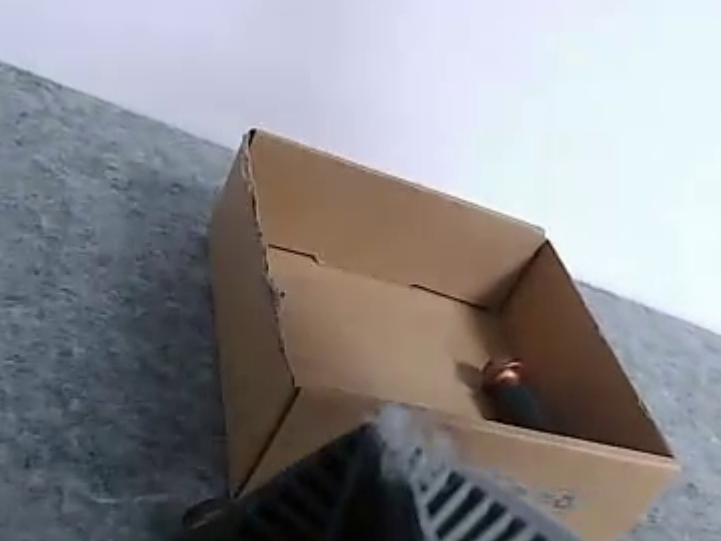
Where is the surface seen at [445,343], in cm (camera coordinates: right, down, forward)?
(3.9, 3.3, 40.7)

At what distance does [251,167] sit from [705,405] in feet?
0.920

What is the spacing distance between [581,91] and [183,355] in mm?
265

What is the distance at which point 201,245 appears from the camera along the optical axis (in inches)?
15.09

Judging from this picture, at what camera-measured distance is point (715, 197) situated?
52.2 centimetres

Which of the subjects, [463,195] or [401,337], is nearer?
[401,337]

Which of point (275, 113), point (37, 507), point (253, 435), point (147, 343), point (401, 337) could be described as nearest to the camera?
point (37, 507)

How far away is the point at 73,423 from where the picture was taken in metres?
0.276

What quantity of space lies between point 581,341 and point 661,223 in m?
0.174

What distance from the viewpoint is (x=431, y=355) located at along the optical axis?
1.291 ft

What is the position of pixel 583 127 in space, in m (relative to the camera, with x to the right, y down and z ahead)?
(0.121, -0.078, 0.486)

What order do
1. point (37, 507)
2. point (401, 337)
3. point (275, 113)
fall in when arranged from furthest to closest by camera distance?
point (275, 113) → point (401, 337) → point (37, 507)

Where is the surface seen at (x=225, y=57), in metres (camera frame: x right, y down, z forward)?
(-0.064, -0.101, 0.443)

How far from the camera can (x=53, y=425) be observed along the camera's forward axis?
271 mm

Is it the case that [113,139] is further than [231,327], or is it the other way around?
[113,139]

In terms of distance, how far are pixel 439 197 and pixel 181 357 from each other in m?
0.143

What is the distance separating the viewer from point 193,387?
12.25 inches

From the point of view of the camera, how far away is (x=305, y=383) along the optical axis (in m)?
0.255

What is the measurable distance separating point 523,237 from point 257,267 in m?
0.161

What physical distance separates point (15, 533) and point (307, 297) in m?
0.171

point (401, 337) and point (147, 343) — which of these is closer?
point (147, 343)

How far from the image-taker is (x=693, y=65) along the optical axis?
47.4 cm

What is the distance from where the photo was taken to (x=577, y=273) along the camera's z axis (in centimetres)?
53.9
